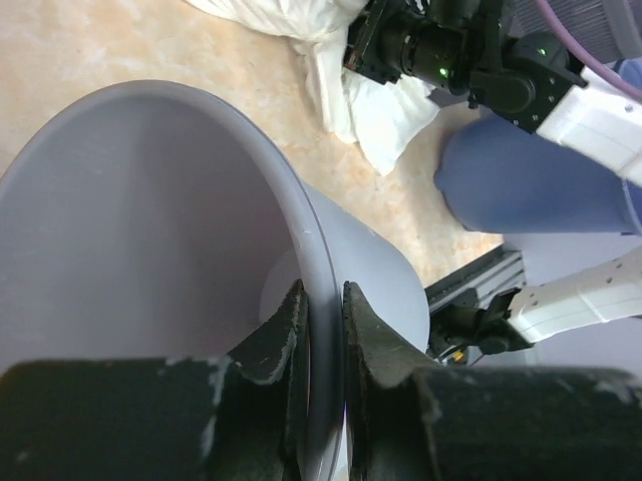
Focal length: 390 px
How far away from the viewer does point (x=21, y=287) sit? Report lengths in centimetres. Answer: 20.6 centimetres.
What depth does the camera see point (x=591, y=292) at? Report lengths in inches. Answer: 17.3 inches.
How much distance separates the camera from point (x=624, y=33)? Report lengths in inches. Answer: 17.2 inches.
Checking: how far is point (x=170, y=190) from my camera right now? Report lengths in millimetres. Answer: 219 millimetres.
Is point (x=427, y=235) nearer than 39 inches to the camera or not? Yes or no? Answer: Yes.
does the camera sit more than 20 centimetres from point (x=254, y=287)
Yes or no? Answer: Yes.
